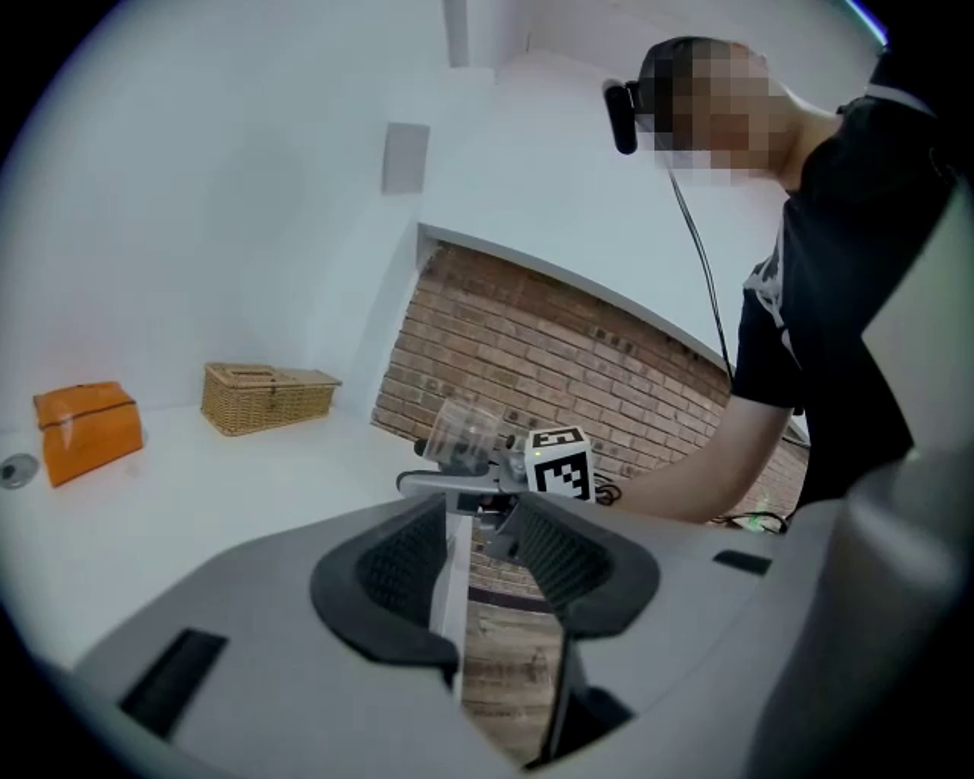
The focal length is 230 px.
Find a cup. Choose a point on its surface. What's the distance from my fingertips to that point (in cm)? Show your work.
Where the fingertips would meet: pixel (502, 493), depth ≈ 11.0 cm
Cup: pixel (460, 437), depth ≈ 21.6 cm
Forward = object depth - fingertip depth = 21.6 - 11.0 = 10.6 cm
Right of the fingertips ≈ -3.3 cm
Down from the fingertips ≈ -0.6 cm
Distance = √(forward² + right² + down²) = √(10.6² + (-3.3)² + (-0.6)²) = 11.1 cm
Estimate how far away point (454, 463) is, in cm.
21.8
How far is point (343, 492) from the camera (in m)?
0.317
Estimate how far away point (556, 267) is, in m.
0.658
